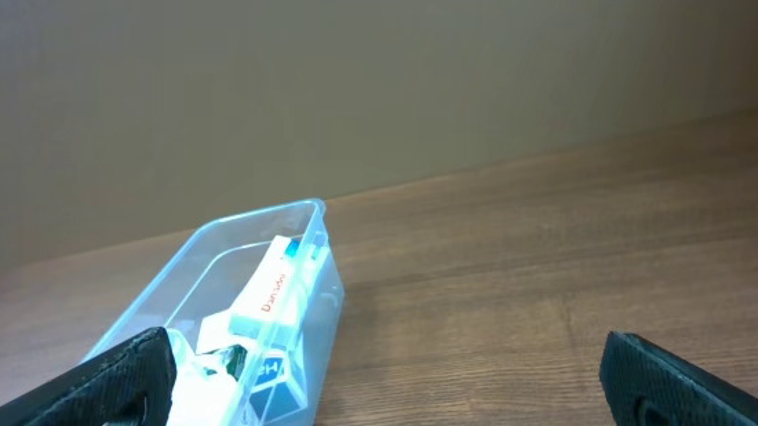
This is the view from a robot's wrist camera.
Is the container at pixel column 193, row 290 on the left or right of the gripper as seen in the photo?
left
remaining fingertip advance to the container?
10.1 inches
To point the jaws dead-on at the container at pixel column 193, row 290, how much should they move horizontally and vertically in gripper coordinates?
left by 7.4 inches, then down by 7.1 inches
